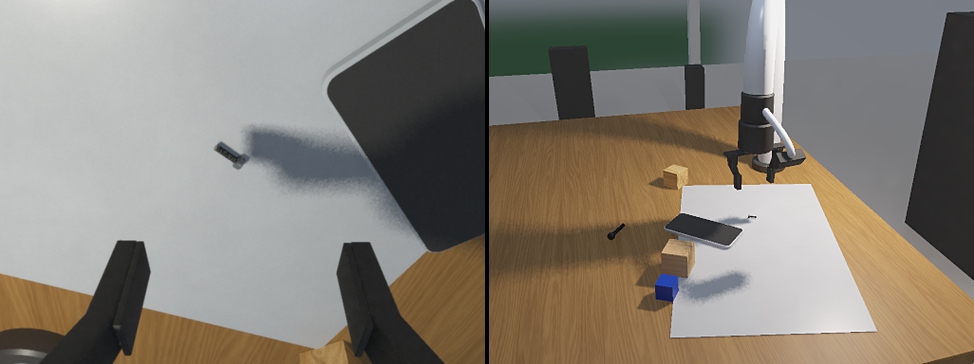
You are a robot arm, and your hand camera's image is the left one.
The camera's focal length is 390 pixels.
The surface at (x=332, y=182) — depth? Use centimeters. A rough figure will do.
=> I'd estimate 23 centimeters.
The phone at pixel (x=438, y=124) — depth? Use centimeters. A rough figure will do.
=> I'd estimate 20 centimeters.
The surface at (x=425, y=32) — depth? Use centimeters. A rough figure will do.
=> I'd estimate 17 centimeters.
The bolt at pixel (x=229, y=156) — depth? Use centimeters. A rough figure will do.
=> I'd estimate 21 centimeters.
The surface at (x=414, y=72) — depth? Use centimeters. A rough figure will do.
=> I'd estimate 18 centimeters.
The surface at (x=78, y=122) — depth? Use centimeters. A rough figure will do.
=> I'd estimate 21 centimeters.
